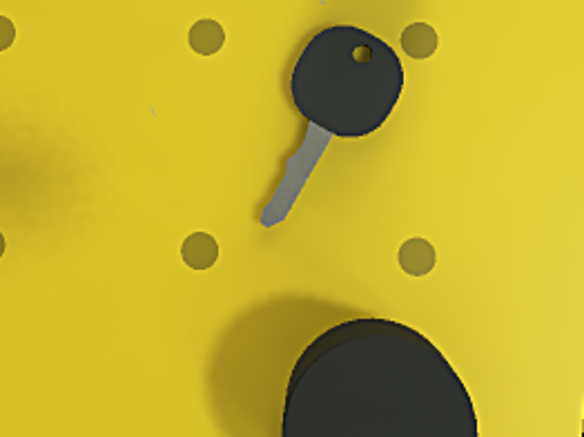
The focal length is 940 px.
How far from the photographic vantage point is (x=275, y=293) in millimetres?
200

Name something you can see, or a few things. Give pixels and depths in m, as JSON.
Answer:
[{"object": "key", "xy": [335, 101], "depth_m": 0.195}, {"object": "cylinder", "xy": [377, 426], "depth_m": 0.178}]

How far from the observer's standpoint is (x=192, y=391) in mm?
201

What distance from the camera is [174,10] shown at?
0.198m

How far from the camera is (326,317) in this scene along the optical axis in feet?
0.654

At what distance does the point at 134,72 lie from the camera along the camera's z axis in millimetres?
199

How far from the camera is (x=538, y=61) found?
7.73 inches

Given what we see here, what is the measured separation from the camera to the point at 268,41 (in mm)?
198

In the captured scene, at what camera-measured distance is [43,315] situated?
20.1 centimetres
